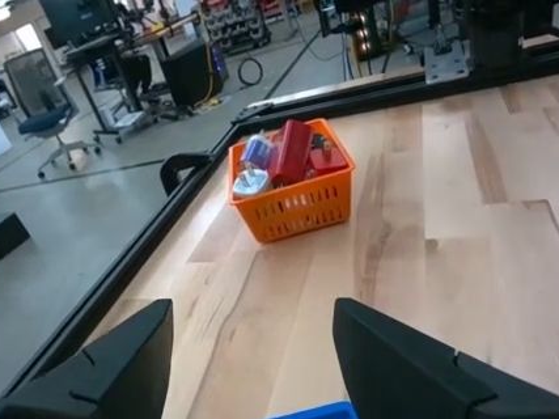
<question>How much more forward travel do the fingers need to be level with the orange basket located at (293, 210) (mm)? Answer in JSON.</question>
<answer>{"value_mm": 272}</answer>
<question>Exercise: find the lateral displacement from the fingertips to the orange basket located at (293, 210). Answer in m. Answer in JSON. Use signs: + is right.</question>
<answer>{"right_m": 0.06}</answer>
